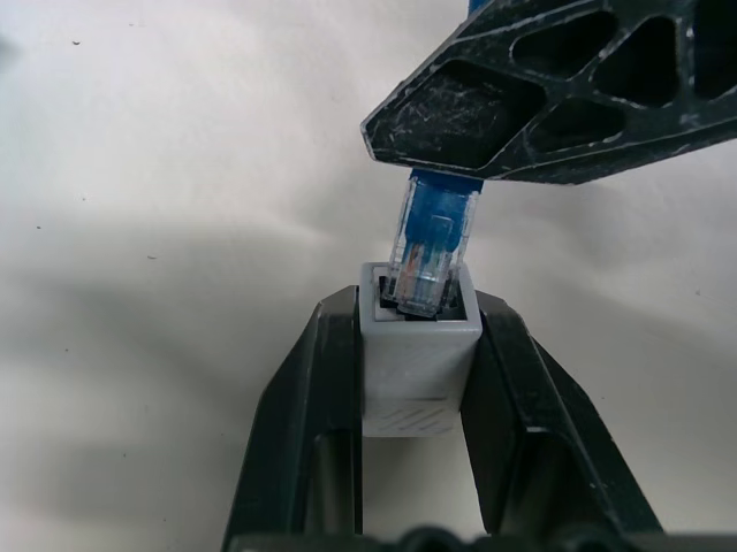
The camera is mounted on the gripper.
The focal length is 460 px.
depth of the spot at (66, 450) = 10 centimeters
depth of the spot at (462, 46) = 6 centimeters
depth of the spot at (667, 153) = 6 centimeters
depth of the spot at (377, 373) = 8 centimeters
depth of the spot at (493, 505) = 7 centimeters
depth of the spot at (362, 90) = 14 centimeters
